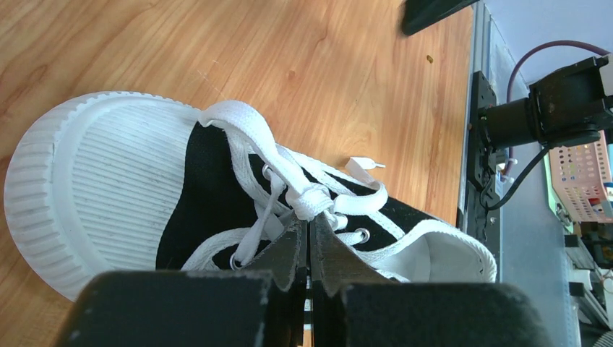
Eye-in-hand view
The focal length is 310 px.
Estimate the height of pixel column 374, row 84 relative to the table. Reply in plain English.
Pixel column 374, row 84 is 0.0 cm above the table.
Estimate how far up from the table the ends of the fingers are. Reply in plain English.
The tool tip's height over the table is 5.0 cm.
